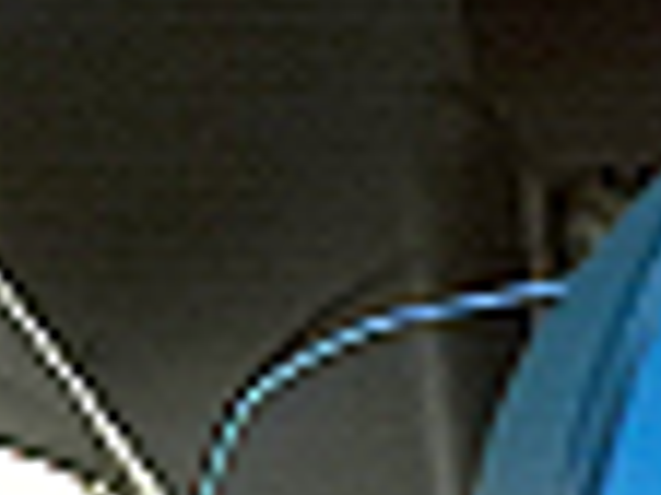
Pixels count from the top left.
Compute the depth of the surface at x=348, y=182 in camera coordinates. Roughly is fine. 0.45 meters
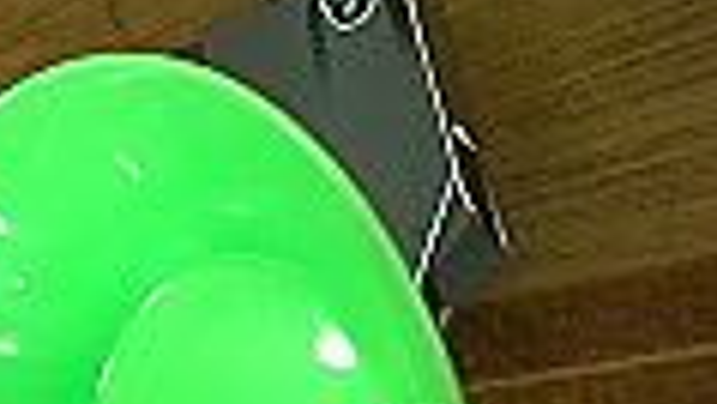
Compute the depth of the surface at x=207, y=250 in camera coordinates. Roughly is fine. 0.19 meters
